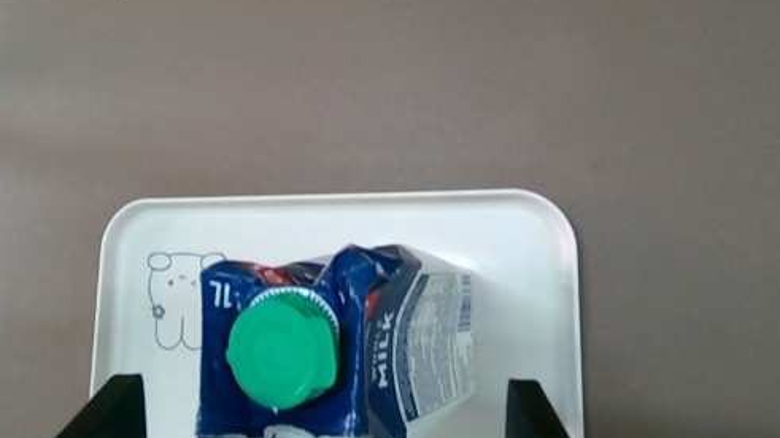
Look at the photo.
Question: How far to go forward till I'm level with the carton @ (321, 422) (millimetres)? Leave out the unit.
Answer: 5

